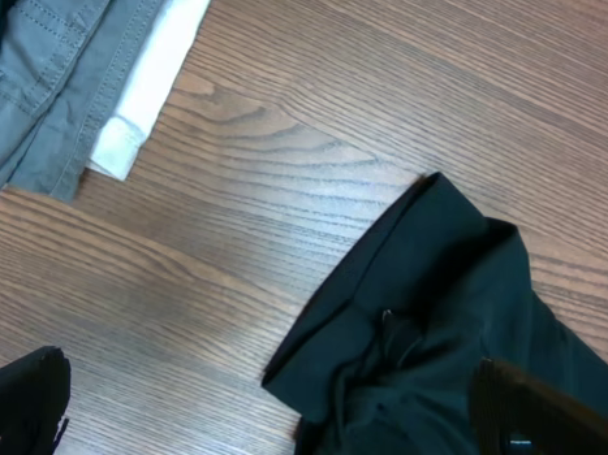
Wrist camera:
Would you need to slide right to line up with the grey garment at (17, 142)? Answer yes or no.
No

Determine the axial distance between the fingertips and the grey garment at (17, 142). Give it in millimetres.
~164 millimeters

